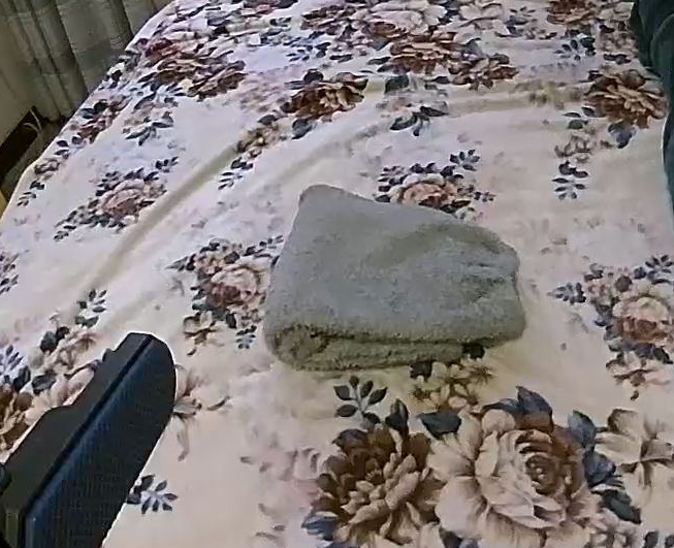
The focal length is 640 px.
Prompt: Going by depth from the camera, is the spot at pixel [233, 513] the nearer one relative to the spot at pixel [624, 46]?
Response: Yes.

Prompt: Going by depth from the camera, is the spot at pixel [397, 5] the nearer one relative to the spot at pixel [3, 99]?
Response: Yes.

Prompt: Going by depth from the camera, is the spot at pixel [102, 232] the nearer one relative to the spot at pixel [629, 542]?
Response: No.

Prompt: What's the camera's distance to the spot at pixel [471, 57]? Answer in a sentence.
Response: From where the picture was taken, the spot at pixel [471, 57] is about 1.34 meters away.

Prompt: I need the actual distance from the spot at pixel [397, 5] to the spot at pixel [624, 46], not the on-screen one. Answer in a sentence.
Response: In the real scene, the spot at pixel [397, 5] and the spot at pixel [624, 46] are separated by 0.62 meters, point to point.

Prompt: Report the point-to-point distance between the spot at pixel [629, 542] and the spot at pixel [3, 99]. Answer in a sentence.
Response: The spot at pixel [3, 99] lies at a distance from the spot at pixel [629, 542] of about 2.69 meters.

